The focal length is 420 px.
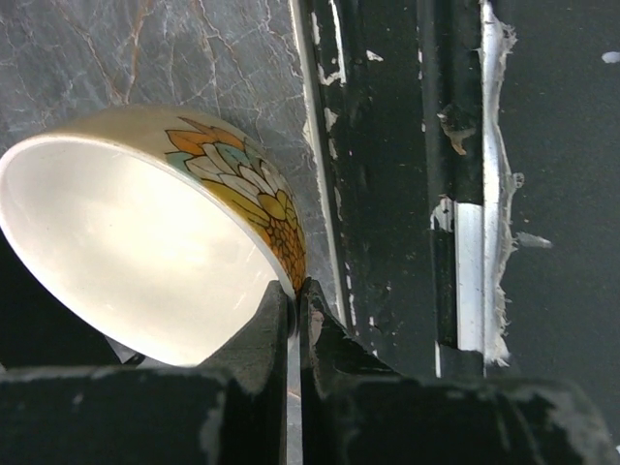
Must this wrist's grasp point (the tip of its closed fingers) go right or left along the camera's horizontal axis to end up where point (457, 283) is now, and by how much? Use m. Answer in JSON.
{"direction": "right", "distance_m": 0.067}

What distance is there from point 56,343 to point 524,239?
23.1 cm

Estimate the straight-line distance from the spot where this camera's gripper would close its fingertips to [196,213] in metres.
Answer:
0.058

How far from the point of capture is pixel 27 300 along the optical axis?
0.213m

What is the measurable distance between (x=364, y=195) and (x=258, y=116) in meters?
0.057

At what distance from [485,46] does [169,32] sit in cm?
12.8

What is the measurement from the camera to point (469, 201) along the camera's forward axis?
0.161 m

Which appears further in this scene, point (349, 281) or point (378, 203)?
point (349, 281)

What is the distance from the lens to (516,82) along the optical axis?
0.138m

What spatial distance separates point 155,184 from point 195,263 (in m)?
0.039

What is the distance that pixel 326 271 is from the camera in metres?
0.198

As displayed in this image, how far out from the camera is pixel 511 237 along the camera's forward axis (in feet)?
0.517

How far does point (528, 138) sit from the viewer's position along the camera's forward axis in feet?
0.469

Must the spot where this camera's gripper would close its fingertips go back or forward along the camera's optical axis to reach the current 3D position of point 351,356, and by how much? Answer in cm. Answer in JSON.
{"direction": "back", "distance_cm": 6.9}

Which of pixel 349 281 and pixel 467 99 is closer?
pixel 467 99

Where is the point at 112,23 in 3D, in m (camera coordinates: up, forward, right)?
(0.095, 0.187, -0.090)

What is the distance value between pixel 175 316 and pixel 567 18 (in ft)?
0.593

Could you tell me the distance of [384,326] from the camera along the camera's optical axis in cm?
19.9

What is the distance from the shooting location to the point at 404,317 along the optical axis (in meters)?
0.193

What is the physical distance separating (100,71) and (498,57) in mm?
176

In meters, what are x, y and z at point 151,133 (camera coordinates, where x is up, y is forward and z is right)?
(0.028, 0.116, -0.044)

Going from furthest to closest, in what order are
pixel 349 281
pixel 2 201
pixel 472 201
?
pixel 349 281, pixel 472 201, pixel 2 201

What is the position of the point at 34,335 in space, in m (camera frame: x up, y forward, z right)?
(-0.053, 0.210, -0.142)

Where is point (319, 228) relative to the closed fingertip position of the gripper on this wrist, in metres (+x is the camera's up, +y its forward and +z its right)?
(0.021, 0.042, 0.009)

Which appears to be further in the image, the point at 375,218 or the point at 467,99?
the point at 375,218

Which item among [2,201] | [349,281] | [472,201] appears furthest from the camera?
[349,281]

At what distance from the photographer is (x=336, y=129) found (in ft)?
0.557
